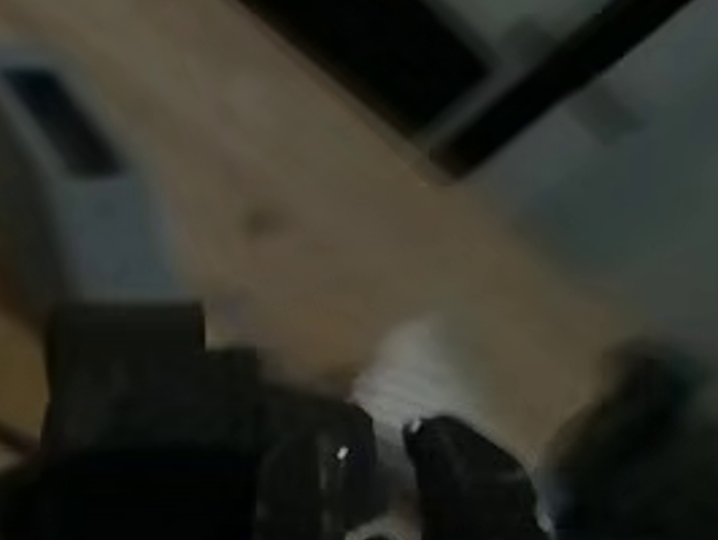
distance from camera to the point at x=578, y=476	426 mm
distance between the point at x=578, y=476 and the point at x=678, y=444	39 mm
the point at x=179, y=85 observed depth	496 mm
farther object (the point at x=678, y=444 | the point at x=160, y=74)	the point at x=160, y=74
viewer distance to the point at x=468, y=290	555 mm
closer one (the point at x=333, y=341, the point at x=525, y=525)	the point at x=525, y=525
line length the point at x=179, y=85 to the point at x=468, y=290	174 mm
